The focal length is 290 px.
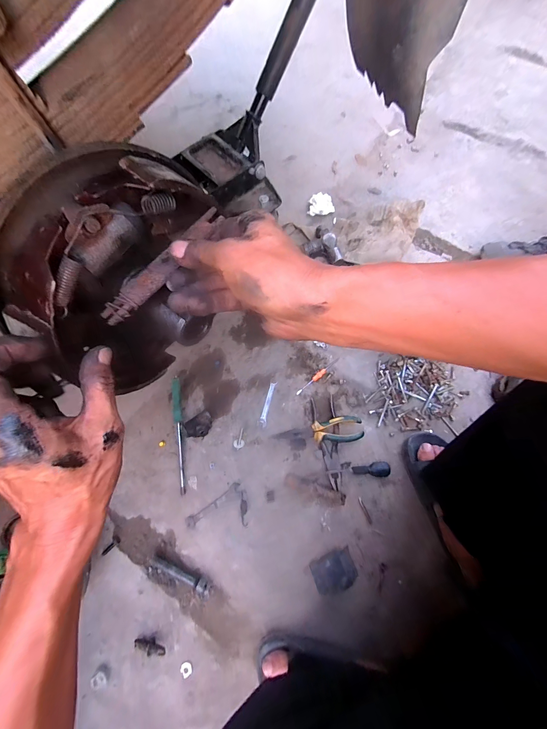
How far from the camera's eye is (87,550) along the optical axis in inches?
8.40

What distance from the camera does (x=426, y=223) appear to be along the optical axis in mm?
859

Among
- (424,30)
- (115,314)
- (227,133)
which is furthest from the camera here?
(227,133)

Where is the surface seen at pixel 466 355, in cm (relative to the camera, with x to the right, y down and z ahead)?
(13.1, -0.6, 19.9)

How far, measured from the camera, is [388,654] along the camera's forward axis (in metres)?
0.510

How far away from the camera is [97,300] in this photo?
0.276m

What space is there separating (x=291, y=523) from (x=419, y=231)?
2.771ft

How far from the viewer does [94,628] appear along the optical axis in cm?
54.9

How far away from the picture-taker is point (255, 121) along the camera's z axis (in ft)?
2.302

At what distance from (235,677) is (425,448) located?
21.61 inches

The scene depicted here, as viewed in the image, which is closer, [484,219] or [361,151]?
[484,219]

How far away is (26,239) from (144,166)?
0.344 ft

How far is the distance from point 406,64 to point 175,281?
39.1cm

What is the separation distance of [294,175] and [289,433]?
766 mm

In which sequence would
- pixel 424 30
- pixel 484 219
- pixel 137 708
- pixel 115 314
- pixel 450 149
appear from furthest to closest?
pixel 450 149 > pixel 484 219 > pixel 137 708 > pixel 424 30 > pixel 115 314

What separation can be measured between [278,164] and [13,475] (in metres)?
1.008

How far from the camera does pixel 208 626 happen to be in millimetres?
546

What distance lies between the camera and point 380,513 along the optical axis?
0.609 meters

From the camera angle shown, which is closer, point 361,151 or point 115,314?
point 115,314

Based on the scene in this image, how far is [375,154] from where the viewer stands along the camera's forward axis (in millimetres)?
940

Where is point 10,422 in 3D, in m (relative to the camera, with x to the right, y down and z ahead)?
(-0.152, 0.034, 0.169)

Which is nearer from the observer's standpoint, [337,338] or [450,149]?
[337,338]

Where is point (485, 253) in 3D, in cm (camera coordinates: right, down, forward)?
(55.3, -29.1, 76.6)
